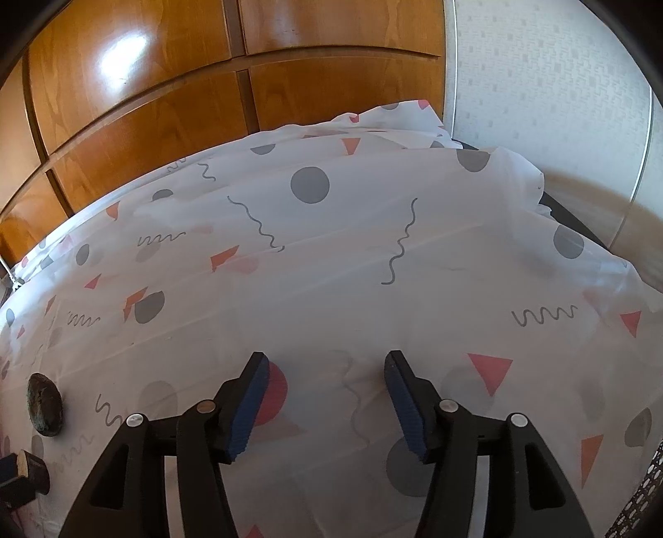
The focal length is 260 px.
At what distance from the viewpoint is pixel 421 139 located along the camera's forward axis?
27.2cm

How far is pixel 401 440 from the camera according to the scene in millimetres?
92

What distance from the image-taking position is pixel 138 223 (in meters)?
0.231

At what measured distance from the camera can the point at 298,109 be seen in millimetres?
335

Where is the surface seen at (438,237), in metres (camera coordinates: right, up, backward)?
(0.082, 0.037, -0.170)

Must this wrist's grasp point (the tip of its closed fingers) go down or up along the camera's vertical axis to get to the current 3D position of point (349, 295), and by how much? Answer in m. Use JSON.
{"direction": "up", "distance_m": 0.033}

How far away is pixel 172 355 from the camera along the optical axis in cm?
12.9

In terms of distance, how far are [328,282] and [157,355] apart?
0.388 feet

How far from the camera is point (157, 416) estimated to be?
0.104 m

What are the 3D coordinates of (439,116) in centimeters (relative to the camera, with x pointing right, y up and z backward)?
(24.0, 36.4, -40.9)

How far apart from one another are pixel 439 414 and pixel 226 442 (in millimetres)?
65

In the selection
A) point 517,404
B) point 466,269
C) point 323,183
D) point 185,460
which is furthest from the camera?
point 323,183

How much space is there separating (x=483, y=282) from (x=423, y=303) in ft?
0.161

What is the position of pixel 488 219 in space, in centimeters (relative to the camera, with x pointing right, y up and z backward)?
(13.3, 5.7, -17.2)

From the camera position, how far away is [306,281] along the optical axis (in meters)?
0.158

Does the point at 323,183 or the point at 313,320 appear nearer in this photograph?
the point at 313,320

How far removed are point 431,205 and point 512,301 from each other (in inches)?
3.71

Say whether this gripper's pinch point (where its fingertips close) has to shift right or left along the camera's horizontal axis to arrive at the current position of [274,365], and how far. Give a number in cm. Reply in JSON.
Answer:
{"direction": "left", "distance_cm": 2.7}

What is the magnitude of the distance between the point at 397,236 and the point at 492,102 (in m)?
0.403

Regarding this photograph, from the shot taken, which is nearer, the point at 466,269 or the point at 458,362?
the point at 458,362

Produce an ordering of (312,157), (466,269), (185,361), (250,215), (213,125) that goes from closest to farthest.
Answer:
(185,361), (466,269), (250,215), (312,157), (213,125)

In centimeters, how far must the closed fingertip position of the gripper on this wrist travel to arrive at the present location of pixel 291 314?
3.2

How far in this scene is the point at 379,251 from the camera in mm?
168

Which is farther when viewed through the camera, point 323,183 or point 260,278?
point 323,183

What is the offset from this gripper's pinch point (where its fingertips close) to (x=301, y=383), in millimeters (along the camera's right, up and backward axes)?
(-12, -9, 13)

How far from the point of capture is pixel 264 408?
108 millimetres

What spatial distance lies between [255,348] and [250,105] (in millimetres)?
374
